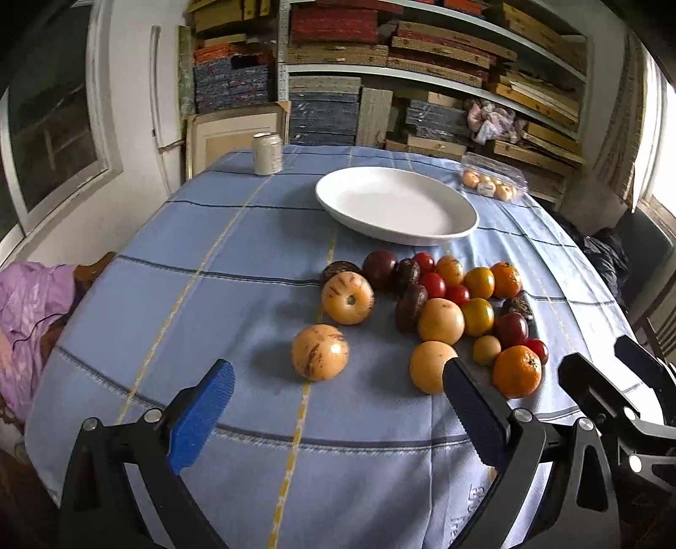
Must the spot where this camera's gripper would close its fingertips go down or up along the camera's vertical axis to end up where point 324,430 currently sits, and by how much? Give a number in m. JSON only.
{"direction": "down", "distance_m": 0.068}

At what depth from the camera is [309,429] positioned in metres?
0.168

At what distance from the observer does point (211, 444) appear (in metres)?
0.149

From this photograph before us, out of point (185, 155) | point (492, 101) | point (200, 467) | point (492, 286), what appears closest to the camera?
point (200, 467)

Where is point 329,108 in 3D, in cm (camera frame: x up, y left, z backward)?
(98.5, 5.6, -118.3)

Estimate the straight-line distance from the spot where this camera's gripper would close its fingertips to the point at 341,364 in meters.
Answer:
0.063

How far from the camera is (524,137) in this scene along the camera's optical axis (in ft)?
3.231

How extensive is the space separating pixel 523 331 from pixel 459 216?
239 mm

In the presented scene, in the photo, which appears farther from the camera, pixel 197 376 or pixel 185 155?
pixel 185 155

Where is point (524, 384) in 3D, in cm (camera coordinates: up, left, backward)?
(-7.9, -15.0, -16.2)

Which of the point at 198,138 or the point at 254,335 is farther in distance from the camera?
the point at 198,138

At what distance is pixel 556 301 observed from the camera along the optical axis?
0.892 ft

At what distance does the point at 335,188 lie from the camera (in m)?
0.414

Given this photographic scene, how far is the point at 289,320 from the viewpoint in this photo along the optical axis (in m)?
0.239

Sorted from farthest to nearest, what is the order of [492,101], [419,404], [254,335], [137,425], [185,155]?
[185,155] > [492,101] > [254,335] > [419,404] > [137,425]

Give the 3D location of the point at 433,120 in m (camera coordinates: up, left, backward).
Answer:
(0.915, -0.515, -1.143)

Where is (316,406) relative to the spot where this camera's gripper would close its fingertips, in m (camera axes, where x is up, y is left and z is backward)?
(-0.055, 0.017, -0.051)

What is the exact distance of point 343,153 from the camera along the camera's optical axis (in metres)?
0.637

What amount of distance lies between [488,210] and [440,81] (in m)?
1.088

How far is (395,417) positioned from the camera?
0.576ft

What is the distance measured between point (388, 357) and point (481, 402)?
5.62 inches

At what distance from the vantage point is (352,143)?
132.2 centimetres

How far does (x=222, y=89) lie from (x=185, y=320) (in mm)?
1619

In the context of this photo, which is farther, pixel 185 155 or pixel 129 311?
pixel 185 155

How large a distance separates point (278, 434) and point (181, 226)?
337 millimetres

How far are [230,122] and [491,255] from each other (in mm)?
1450

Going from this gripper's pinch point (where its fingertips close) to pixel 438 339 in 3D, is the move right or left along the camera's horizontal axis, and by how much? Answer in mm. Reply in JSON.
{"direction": "right", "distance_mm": 85}
